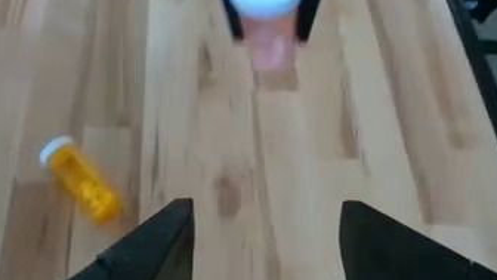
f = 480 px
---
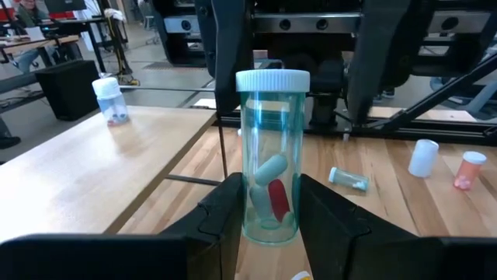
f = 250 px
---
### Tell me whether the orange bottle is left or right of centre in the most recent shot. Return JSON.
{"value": "right"}

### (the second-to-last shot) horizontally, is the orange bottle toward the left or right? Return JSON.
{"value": "left"}

